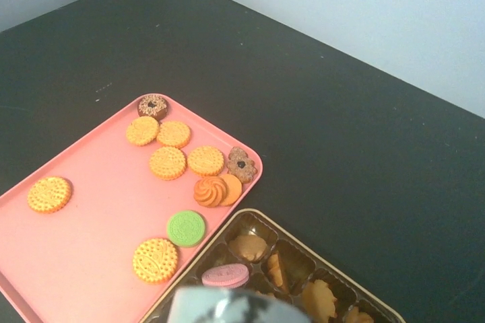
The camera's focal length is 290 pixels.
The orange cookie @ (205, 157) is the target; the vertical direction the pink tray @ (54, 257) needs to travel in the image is up.
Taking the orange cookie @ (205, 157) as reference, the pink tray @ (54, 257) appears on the left side in the photo.
